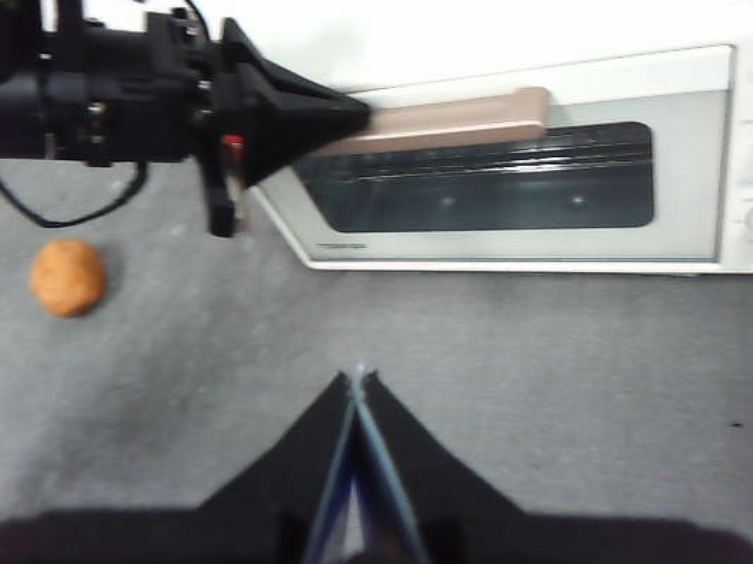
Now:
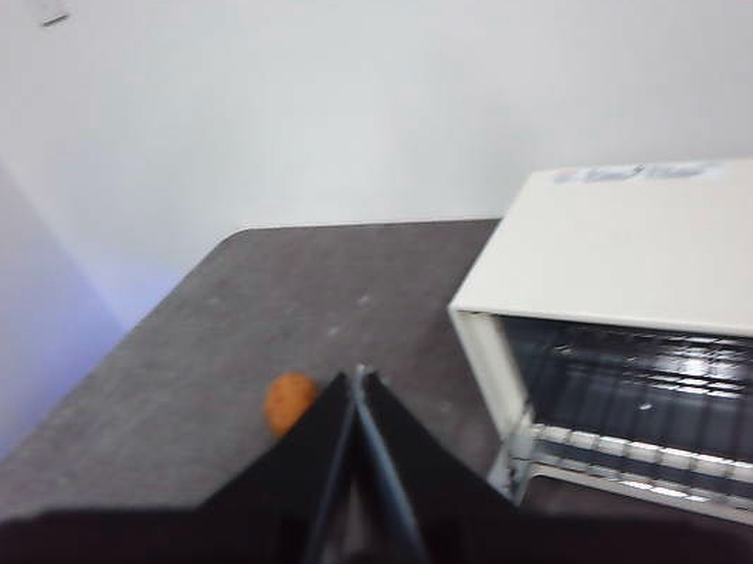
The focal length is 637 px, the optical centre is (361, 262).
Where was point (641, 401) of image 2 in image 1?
[444, 195]
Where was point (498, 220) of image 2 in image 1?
hidden
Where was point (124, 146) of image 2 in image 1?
out of view
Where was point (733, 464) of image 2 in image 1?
[537, 239]
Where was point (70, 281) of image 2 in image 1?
out of view
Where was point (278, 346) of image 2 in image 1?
[54, 214]
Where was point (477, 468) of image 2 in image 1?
[284, 302]
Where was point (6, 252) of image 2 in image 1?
out of view
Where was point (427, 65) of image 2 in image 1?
out of view
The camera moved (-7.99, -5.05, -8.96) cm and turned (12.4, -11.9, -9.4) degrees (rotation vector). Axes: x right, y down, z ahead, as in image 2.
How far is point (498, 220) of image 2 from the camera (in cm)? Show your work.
In image 1: hidden, so can't triangulate
Estimated depth ~ 96.7 cm
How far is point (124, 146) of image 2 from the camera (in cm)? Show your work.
In image 1: out of view, so can't triangulate
Estimated depth ~ 124.6 cm
